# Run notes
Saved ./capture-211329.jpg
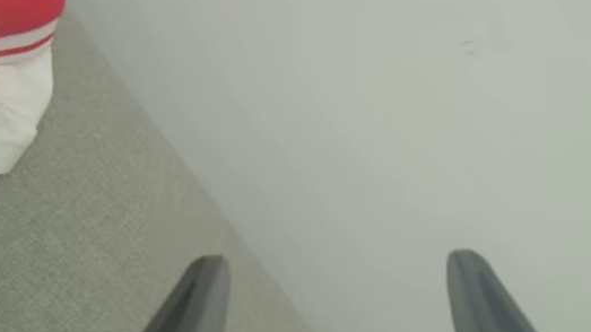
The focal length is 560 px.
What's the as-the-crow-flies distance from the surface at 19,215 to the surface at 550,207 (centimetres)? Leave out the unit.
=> 55.8
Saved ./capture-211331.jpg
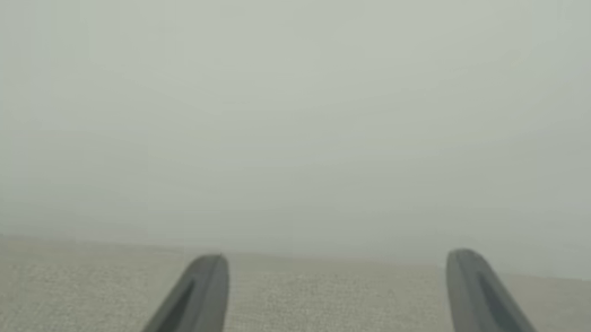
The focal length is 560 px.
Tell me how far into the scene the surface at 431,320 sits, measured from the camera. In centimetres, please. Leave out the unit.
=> 39.9
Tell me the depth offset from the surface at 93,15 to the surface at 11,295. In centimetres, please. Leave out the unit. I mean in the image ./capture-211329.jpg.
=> -39.2
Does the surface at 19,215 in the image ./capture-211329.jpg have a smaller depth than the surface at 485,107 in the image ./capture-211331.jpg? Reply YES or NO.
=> YES.
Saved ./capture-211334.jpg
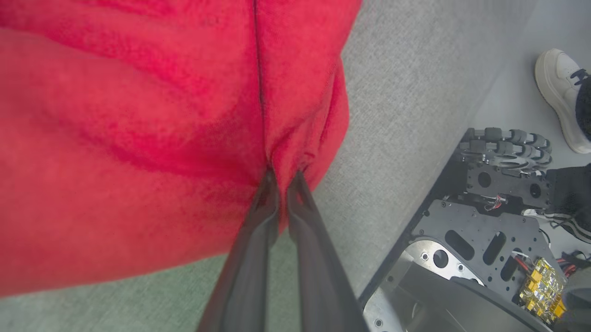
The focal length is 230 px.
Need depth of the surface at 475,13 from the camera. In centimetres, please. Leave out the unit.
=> 15.1
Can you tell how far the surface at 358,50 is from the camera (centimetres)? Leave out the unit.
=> 13.0
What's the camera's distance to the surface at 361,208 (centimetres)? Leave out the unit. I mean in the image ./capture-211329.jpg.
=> 65.5
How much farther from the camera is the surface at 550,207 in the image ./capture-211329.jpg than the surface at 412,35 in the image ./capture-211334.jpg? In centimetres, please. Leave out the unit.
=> 48.5
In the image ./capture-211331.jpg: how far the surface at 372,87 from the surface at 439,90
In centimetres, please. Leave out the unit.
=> 7.6
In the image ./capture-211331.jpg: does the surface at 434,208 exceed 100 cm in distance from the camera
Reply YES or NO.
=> NO.
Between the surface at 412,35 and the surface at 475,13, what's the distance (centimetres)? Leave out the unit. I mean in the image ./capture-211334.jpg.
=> 6.1
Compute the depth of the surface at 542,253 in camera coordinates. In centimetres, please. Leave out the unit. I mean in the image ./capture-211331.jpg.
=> 68.5
